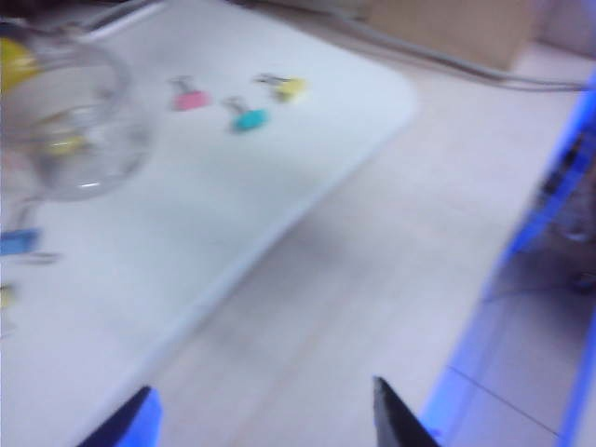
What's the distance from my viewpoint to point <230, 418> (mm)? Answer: Roughly 286 mm.
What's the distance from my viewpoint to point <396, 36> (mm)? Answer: Roughly 535 mm.
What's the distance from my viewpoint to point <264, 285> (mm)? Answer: Roughly 344 mm.
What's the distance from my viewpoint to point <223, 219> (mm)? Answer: Roughly 310 mm.
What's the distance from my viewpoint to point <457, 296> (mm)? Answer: Roughly 344 mm.
